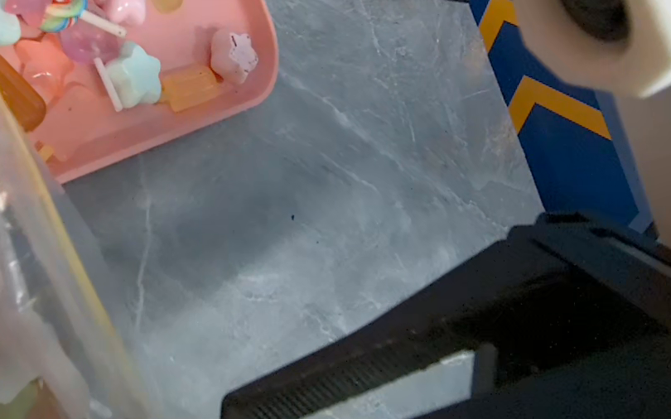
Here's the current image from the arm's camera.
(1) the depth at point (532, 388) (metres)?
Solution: Maybe 0.113 metres.
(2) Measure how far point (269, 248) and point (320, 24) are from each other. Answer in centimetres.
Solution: roughly 13.8 centimetres
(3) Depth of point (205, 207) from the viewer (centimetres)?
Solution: Maybe 22.8 centimetres.
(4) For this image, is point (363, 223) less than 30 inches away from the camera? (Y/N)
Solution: Y
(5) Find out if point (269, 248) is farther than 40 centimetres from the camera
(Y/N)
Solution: N
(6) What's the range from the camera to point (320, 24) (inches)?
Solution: About 12.8 inches from the camera.
